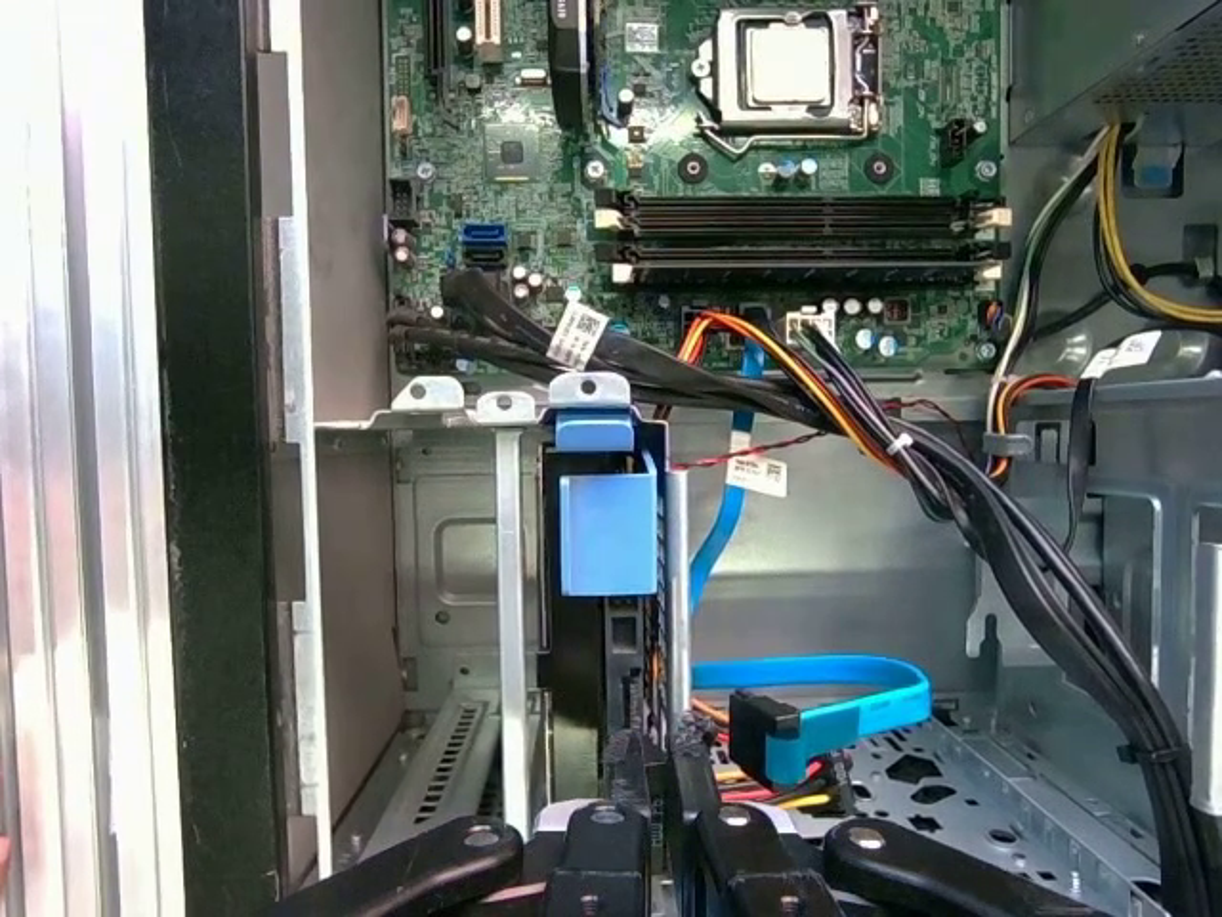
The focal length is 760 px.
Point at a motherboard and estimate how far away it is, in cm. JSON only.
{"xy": [652, 161], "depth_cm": 29.7}
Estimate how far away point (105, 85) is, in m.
0.308
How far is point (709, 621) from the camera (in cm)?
32.6
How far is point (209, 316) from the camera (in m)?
0.142
